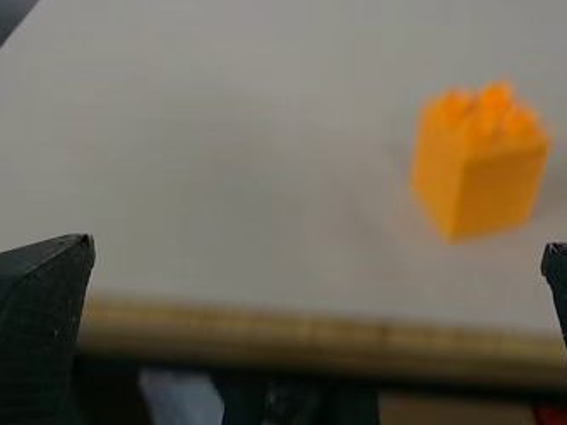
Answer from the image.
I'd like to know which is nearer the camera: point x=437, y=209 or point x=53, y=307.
point x=53, y=307
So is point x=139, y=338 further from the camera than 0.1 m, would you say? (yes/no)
yes
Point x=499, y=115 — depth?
about 0.219 m
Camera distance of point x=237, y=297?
about 0.219 m
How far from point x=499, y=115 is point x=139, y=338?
about 0.140 m
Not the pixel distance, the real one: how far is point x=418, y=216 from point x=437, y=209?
about 0.008 m
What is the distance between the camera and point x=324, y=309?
about 0.214 m
